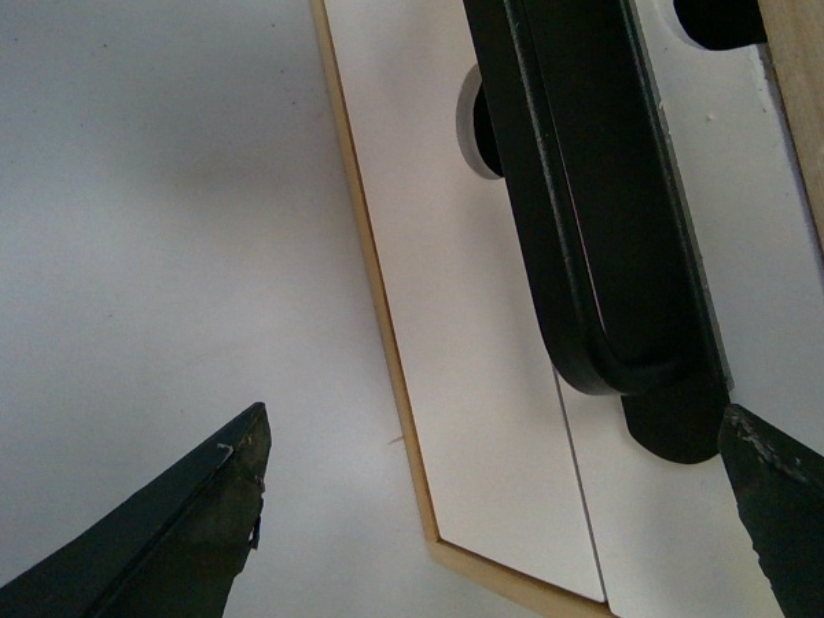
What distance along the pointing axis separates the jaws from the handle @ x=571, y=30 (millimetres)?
65 millimetres
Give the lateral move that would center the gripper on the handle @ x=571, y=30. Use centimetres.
right: 2 centimetres
